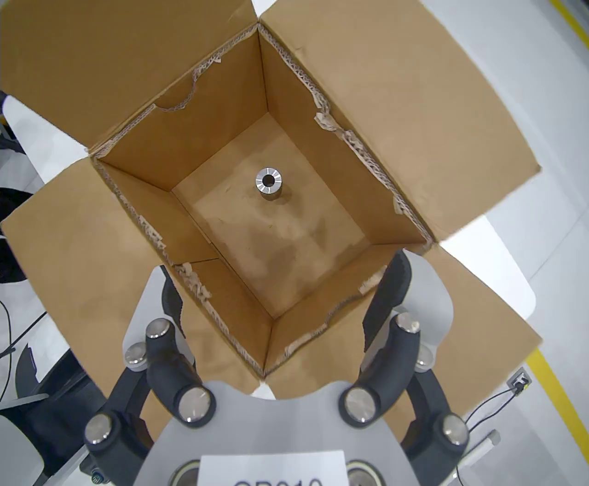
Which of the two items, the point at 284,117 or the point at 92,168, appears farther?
the point at 284,117

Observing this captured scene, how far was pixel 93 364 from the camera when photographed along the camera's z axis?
20.8 cm

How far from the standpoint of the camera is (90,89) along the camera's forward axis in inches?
7.49

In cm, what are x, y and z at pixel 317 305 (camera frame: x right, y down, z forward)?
(3.8, 8.6, 29.3)

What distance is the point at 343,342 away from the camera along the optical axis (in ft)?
0.73

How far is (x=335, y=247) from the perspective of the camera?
37.8cm

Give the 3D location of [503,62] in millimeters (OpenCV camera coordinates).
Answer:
(1154, -958, 1040)

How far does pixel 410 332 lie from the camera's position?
0.07 m

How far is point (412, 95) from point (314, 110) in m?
0.10

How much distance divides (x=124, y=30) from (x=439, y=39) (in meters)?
0.29

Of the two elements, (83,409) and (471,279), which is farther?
(83,409)

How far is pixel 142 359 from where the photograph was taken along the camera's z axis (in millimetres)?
78

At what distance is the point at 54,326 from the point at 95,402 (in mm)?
263

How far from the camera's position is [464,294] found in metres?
0.20

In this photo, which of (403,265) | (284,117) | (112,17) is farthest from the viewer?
(284,117)

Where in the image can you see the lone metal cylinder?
[269,181]

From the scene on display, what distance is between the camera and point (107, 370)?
0.686 feet

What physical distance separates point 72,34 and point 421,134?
0.31m
